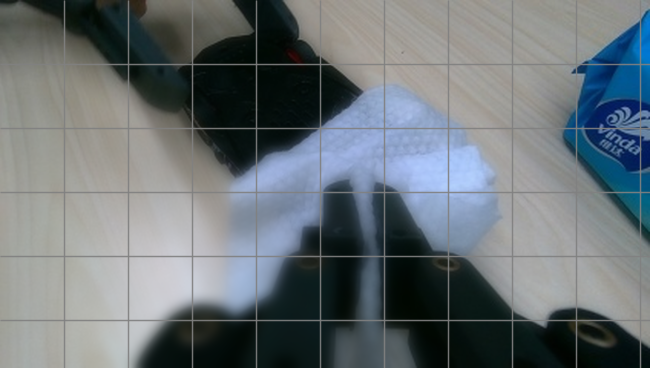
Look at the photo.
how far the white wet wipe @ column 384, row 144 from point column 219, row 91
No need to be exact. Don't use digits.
Eighty-two millimetres.
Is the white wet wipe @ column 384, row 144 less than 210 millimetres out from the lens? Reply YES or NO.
YES.
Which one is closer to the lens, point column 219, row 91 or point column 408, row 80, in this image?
Point column 219, row 91.
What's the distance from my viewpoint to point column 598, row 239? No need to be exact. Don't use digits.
One hundred forty-six millimetres.
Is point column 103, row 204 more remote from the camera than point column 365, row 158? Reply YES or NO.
YES.
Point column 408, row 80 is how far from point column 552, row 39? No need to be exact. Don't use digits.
One hundred sixteen millimetres.
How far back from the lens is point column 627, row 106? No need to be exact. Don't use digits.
One hundred thirty-nine millimetres.
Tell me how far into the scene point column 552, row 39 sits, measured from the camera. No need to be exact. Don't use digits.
Two hundred thirty-one millimetres.
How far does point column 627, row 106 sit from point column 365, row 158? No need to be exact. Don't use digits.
One hundred eighteen millimetres.
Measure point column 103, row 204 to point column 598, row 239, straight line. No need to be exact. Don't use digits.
Two hundred twenty-seven millimetres.
